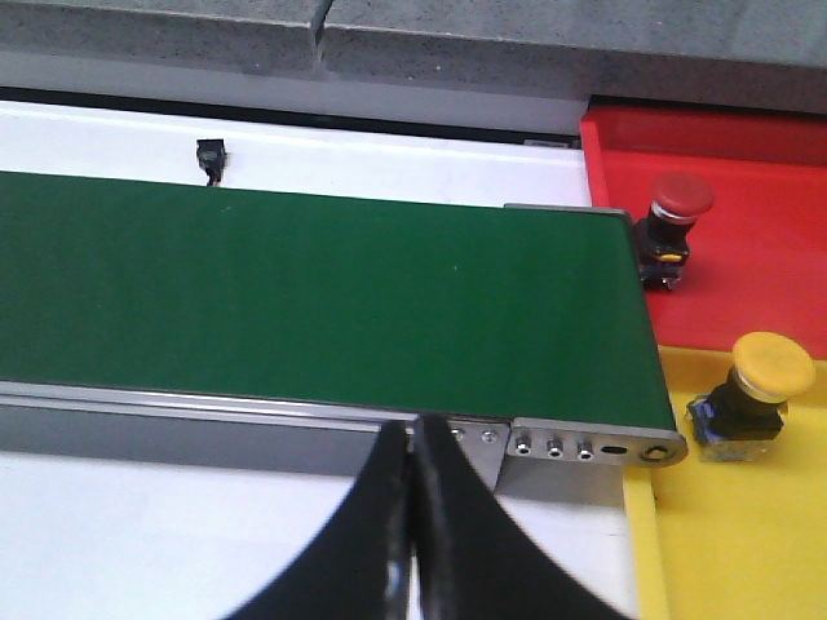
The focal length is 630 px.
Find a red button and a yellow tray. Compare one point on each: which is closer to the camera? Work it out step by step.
Red button: pixel (681, 194), depth ~ 39.3 cm
Yellow tray: pixel (728, 535), depth ~ 32.8 cm
Depths: 32.8 < 39.3
Closer to the camera: yellow tray
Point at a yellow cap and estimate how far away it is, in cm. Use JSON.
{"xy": [773, 364], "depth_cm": 30.9}
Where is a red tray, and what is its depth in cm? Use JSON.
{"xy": [756, 268], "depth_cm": 46.0}
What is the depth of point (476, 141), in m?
0.560
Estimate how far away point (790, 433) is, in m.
0.369
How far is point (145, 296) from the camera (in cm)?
33.5
